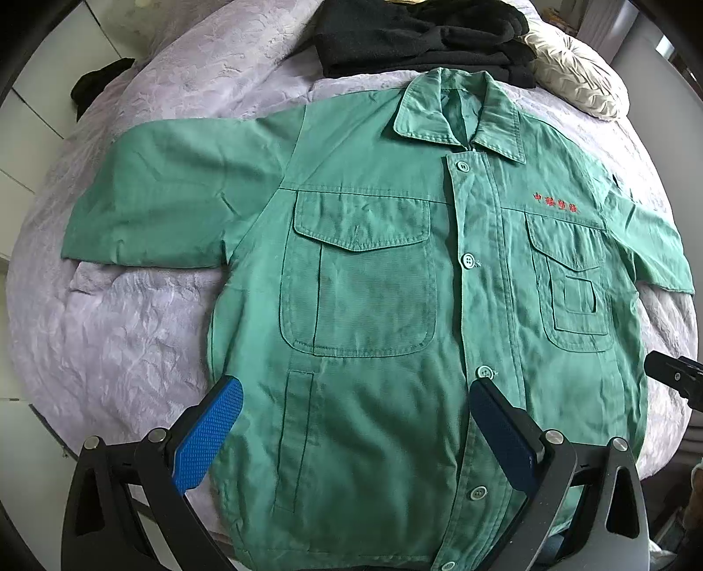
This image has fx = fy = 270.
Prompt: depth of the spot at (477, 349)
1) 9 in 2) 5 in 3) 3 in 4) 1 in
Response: 1

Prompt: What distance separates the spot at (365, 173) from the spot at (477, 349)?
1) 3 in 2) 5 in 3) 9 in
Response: 3

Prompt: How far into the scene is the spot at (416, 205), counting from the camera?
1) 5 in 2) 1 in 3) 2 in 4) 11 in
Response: 4

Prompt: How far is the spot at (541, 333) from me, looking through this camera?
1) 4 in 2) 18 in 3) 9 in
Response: 3

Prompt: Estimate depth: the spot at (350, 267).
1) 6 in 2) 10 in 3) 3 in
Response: 2

